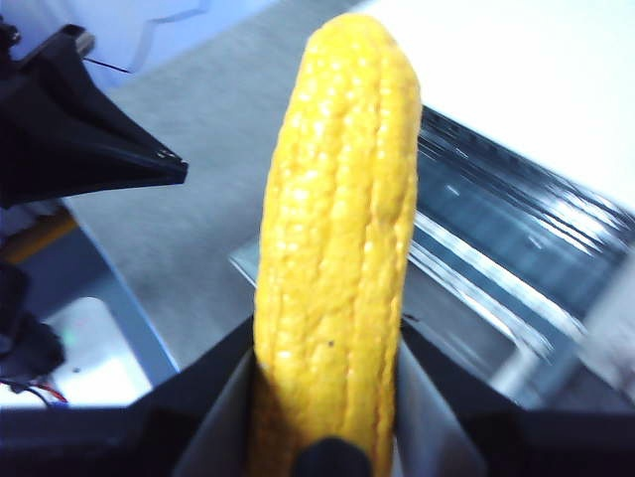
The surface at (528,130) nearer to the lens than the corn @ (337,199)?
No
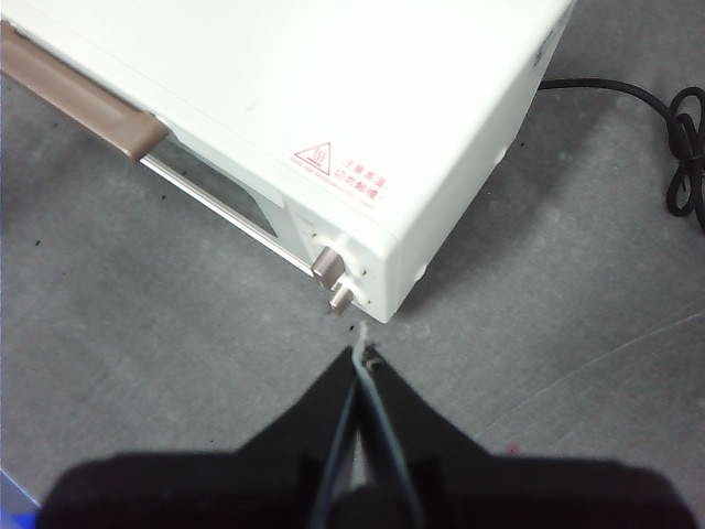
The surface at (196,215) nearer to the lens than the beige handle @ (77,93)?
No
